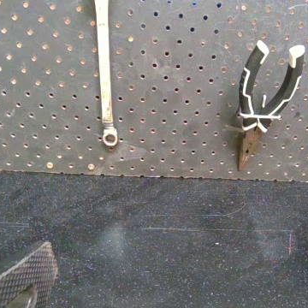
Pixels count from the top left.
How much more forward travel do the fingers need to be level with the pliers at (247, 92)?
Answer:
around 21.7cm
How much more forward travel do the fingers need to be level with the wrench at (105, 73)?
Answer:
around 24.0cm
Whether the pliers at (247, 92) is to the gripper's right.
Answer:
yes
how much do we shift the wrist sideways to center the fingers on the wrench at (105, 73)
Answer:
10.1cm to the left
